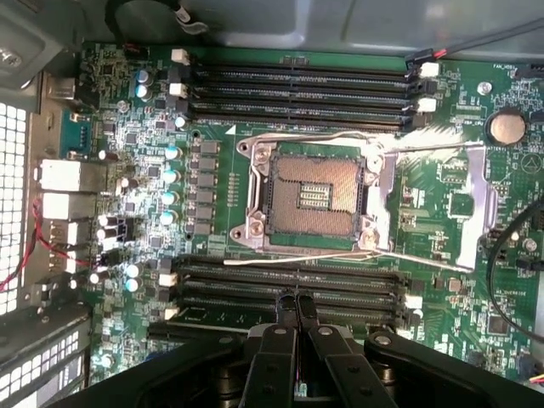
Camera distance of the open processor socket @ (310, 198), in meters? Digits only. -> 0.211
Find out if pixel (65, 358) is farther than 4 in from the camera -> yes
